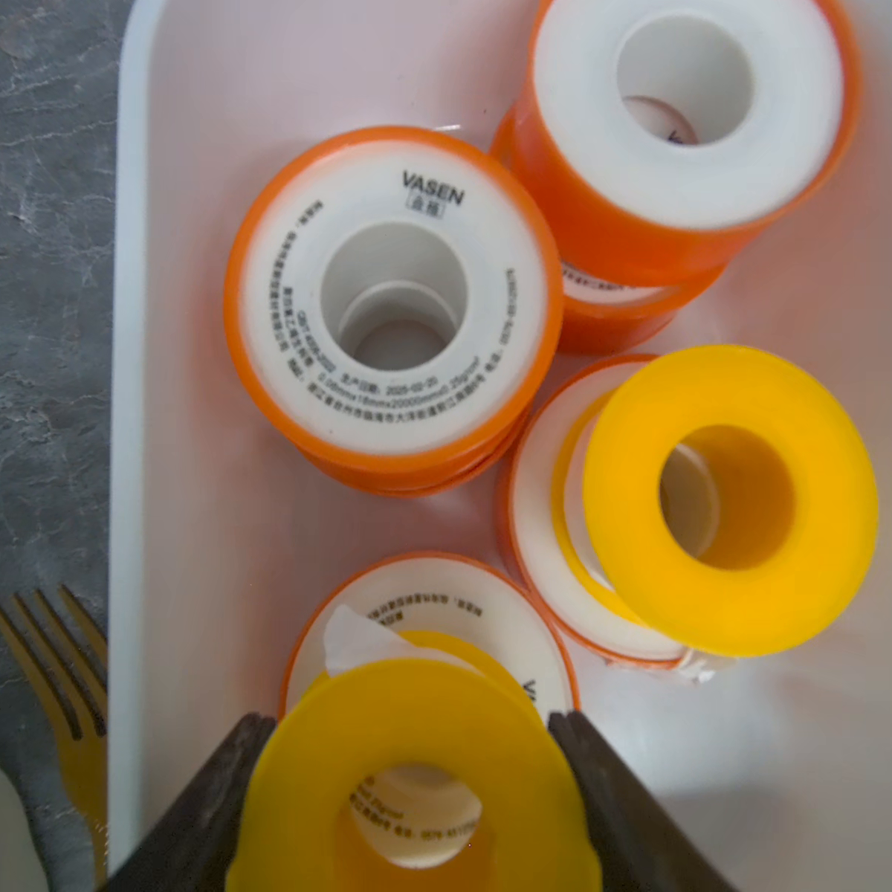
Prompt: If a tool must reach the yellow roll at pixel [748, 599] from the side facing the gold fork at pixel [74, 701], is that left or right, from the camera's view?
[A] right [B] left
Response: B

Prompt: Suppose a calibration error shifted a marker from the yellow roll at pixel [748, 599] to the gold fork at pixel [74, 701]. In which direction is the shift, left or right?
[A] right [B] left
Response: B

Prompt: A robot reported the gold fork at pixel [74, 701] as the less distant object compared with the yellow roll at pixel [748, 599]. Was that report accurate?
[A] no [B] yes
Response: A

